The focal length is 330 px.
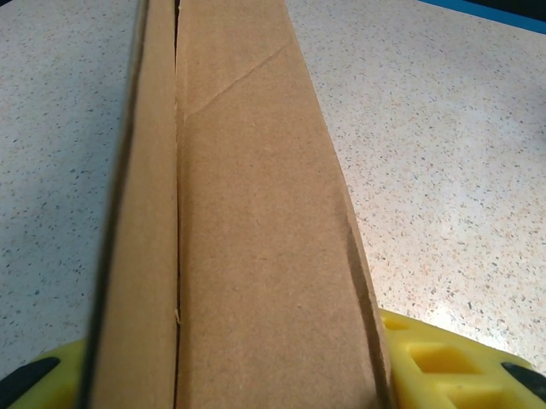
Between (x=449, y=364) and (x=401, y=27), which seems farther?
(x=401, y=27)

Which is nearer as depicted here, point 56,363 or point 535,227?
point 56,363

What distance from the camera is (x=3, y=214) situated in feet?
0.868

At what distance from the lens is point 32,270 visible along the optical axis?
242 mm

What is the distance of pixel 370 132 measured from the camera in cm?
35.0

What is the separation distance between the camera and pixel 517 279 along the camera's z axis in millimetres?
269

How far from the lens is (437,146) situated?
34.6 centimetres

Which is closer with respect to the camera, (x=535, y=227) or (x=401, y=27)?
(x=535, y=227)

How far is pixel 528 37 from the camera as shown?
48.6 cm

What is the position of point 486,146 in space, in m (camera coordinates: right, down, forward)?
(0.229, -0.061, 0.352)

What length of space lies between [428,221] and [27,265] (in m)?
0.326

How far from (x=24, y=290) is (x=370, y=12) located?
0.539m

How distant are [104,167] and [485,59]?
0.491 meters

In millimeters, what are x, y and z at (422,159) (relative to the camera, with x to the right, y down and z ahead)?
(152, -45, 335)

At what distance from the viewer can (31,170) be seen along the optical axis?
29.0 centimetres

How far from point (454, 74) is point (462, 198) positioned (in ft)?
0.655

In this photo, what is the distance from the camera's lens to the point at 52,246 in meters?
0.254
